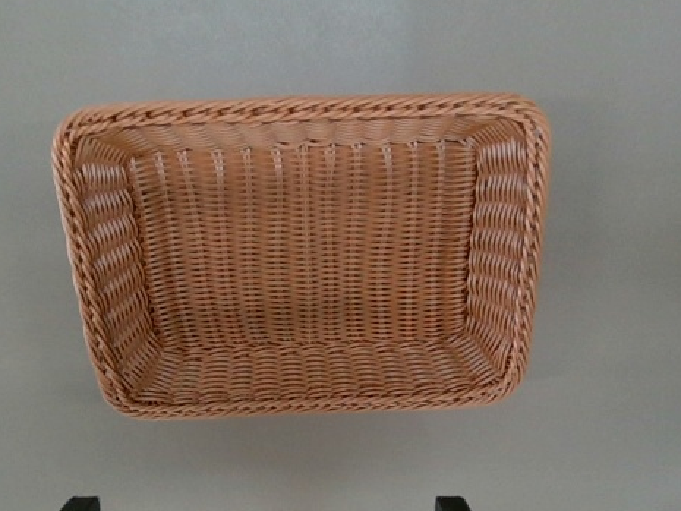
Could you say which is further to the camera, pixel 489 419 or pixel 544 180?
pixel 489 419

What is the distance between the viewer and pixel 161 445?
20.51 inches

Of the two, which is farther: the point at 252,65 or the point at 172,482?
the point at 172,482

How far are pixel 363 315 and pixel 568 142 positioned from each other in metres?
0.216

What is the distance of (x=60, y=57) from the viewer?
41.7cm

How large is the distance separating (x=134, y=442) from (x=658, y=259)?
1.649 ft

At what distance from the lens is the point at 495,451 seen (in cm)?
55.4

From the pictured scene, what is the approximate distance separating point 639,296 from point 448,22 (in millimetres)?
290

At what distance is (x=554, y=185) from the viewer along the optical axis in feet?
1.573

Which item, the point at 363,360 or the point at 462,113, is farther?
the point at 363,360

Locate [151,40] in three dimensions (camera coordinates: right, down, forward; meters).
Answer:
(-0.139, -0.158, 0.420)

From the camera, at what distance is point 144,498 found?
0.537m

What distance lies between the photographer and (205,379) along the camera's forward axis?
467 mm

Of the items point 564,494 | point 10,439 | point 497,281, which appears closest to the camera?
point 497,281

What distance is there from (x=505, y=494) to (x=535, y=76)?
39.7cm

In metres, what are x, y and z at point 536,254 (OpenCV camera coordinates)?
(0.143, 0.000, 0.425)

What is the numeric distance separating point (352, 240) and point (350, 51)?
0.145m

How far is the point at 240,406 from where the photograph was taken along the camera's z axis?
17.65 inches

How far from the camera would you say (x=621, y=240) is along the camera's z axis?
499 millimetres

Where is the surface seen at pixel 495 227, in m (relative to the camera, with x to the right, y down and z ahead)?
(0.120, -0.021, 0.453)

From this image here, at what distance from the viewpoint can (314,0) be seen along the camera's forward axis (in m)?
0.423

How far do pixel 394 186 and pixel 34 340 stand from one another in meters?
0.338

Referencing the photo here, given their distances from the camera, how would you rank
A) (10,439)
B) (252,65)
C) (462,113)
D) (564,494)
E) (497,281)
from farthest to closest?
(564,494) > (10,439) > (497,281) > (252,65) > (462,113)
